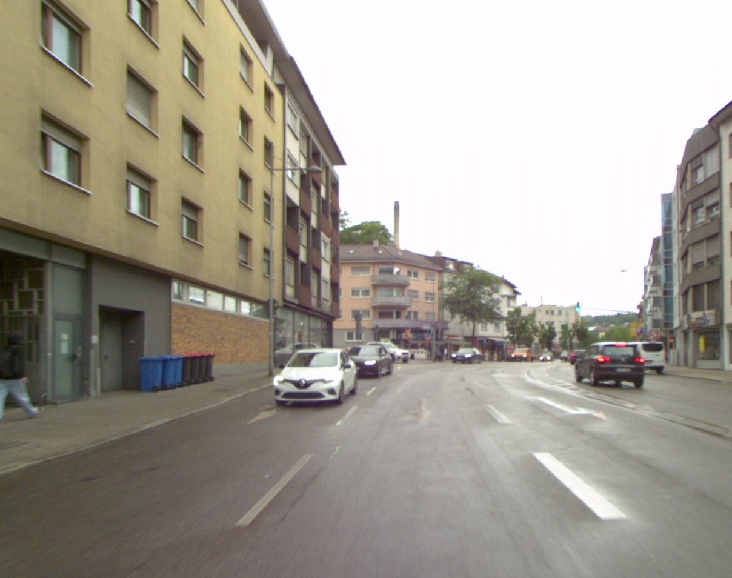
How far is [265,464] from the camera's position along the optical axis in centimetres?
777

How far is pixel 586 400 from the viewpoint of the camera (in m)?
14.8

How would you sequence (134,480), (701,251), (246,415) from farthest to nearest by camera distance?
(701,251), (246,415), (134,480)

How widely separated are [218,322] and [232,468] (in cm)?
1586

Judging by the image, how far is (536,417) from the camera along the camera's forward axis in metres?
11.9

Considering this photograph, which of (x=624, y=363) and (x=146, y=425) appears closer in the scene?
(x=146, y=425)

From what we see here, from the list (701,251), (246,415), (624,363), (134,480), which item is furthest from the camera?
(701,251)

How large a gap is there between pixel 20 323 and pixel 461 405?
1093 cm

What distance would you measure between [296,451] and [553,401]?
28.7ft

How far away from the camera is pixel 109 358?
1705 cm

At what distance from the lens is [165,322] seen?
18888mm

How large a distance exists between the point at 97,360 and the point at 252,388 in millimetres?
5361

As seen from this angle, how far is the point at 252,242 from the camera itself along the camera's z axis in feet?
86.3

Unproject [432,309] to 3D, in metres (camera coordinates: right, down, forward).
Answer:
(9.56, 3.11, 75.66)

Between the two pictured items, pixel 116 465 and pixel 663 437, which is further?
pixel 663 437

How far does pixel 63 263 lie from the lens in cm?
1452

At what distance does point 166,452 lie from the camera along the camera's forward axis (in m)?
8.97

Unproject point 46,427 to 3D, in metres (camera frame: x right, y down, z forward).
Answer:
(-6.32, 2.82, 11.35)

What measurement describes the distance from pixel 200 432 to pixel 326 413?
3.41 metres

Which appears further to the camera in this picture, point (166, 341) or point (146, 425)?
point (166, 341)

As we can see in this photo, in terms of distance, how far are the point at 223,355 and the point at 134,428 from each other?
12.0 m

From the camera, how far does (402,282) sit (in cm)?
7013

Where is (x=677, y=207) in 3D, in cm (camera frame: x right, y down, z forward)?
(2864, -733, 4932)
